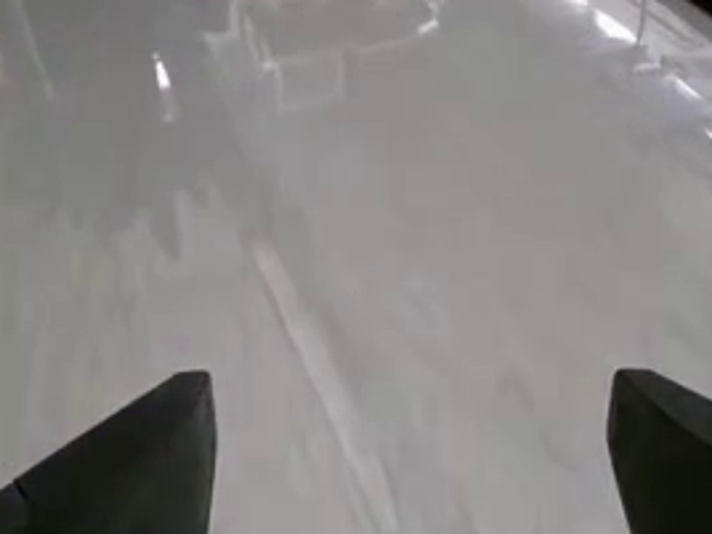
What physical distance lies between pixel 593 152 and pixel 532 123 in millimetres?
33

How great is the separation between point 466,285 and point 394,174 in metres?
0.071

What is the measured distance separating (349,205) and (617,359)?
4.73 inches

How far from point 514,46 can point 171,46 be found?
17.7 centimetres

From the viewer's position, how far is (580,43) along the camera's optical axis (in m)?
0.449

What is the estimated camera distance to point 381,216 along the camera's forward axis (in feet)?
1.110

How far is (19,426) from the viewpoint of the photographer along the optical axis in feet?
0.853

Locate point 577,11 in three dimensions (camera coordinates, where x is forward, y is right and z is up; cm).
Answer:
(47.6, 12.1, 14.0)

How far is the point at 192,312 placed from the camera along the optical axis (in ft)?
0.976

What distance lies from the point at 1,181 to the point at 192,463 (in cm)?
29.6

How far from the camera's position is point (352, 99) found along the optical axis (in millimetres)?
404

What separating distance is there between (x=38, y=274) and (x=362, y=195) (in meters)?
0.128

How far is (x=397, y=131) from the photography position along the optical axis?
0.384 meters

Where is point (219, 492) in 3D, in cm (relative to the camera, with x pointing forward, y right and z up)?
(24.4, -3.9, -6.4)

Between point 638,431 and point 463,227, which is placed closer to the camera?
point 638,431

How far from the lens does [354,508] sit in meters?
0.240

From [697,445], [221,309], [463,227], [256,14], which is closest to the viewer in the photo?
[697,445]

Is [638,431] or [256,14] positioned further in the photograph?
[256,14]

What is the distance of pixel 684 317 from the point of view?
298mm

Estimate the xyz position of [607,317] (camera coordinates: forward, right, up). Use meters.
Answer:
(0.298, 0.086, -0.017)

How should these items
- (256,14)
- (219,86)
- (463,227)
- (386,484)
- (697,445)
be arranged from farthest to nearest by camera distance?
(256,14), (219,86), (463,227), (386,484), (697,445)

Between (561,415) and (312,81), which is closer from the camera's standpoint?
(561,415)

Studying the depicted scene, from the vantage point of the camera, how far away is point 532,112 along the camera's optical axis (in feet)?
1.302
